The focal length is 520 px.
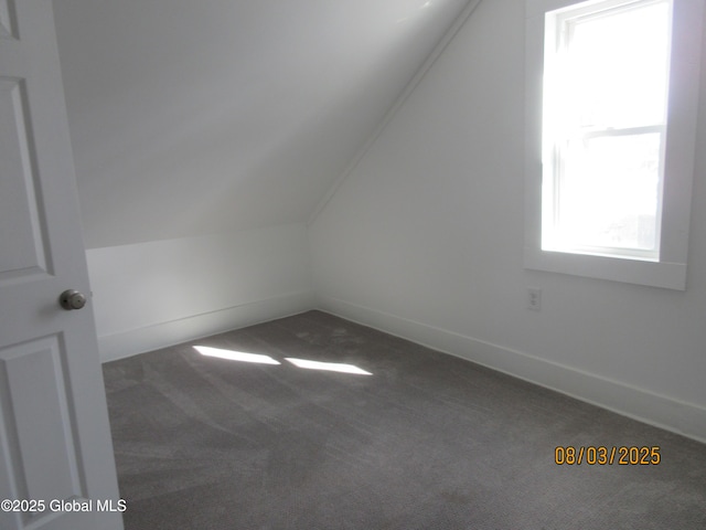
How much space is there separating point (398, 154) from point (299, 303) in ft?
5.65

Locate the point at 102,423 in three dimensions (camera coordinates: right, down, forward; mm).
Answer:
(-894, 564, 1866)

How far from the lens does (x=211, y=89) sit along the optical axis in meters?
2.72

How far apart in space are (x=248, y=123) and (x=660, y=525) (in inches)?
108

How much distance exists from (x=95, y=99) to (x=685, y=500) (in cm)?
299

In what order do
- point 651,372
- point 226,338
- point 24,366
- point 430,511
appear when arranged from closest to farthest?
point 24,366
point 430,511
point 651,372
point 226,338

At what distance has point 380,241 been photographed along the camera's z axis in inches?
156

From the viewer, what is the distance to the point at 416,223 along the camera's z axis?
3629 millimetres

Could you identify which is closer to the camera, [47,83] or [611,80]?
[47,83]

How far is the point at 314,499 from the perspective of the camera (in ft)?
6.90

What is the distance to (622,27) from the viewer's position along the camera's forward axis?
2490 millimetres

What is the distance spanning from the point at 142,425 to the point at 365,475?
1.29m

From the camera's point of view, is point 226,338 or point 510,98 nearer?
point 510,98

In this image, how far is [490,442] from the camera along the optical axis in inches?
96.0

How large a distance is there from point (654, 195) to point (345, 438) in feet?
6.18

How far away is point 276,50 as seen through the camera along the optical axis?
8.72 feet

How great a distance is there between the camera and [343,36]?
2.77m

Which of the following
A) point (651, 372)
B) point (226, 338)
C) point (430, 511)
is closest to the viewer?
point (430, 511)

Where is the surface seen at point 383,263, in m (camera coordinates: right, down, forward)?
(0.23, -0.01, 3.99)

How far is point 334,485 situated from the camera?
2191 millimetres

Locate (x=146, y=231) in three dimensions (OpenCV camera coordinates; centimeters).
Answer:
(-146, -24, 370)

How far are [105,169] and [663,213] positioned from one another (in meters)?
2.84

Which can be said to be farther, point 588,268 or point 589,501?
point 588,268
